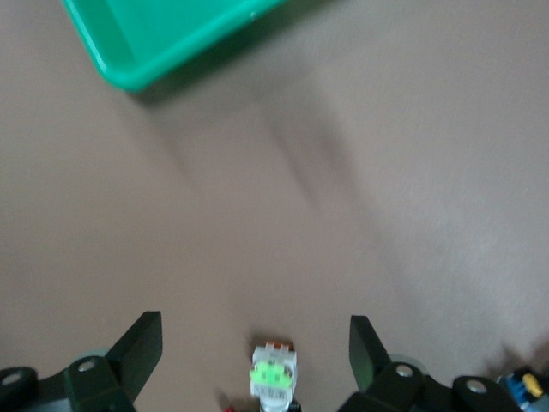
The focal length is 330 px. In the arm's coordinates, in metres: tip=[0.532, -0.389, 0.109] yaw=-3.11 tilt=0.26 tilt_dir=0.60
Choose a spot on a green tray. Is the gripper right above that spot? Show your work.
Green tray: pixel (135, 40)
Going straight down, the gripper lands at: (295, 253)
Error right in the picture ≈ -0.122 m
Error up in the picture ≈ 0.169 m
Picture right, in the arm's axes = (cos(yaw), sin(yaw)) = (cos(-3.11), sin(-3.11)) = (-1.000, -0.032)
Picture up, in the arm's axes = (-sin(yaw), cos(yaw)) = (0.032, -1.000)
Move = error right × picture right + error up × picture up = -0.122 × (-1.000, -0.032) + 0.169 × (0.032, -1.000) = (0.127, -0.165) m
Goal = tip + move = (0.532, -0.389) + (0.127, -0.165) = (0.659, -0.554) m
Length of the move = √(0.127² + (-0.165)²) = 0.208 m
Lined up (within 0.02 m)? 0.208 ≥ 0.02, so no
